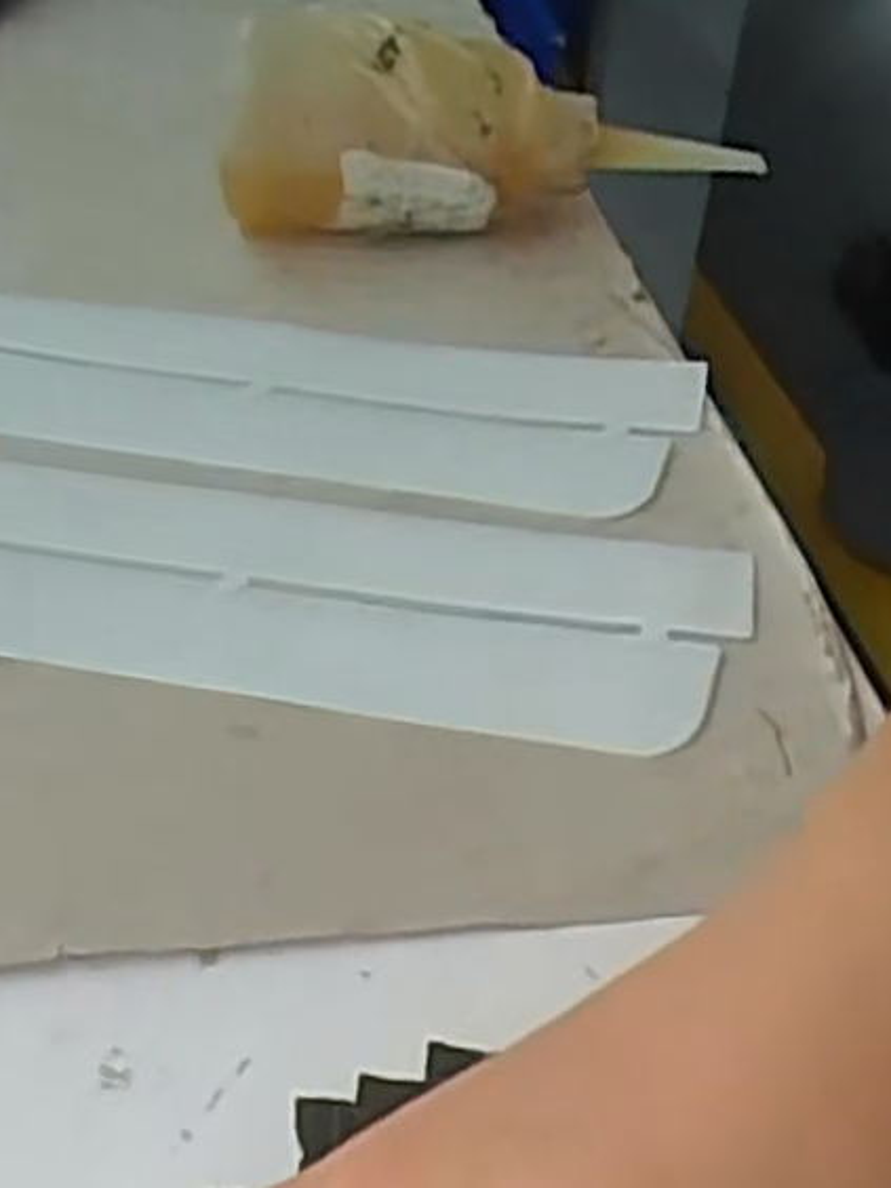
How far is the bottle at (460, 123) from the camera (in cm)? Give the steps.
Edges: (219, 179), (764, 157)
True span ≈ 16.8 cm
Span in pixels = √((764 − 219)² + (179 − 157)²) = 545 px
Focal length ≈ 1540 px
Distance = focal length × true span ÷ span in pixels = 1540 × 16.8 ÷ 545 = 47.5 cm
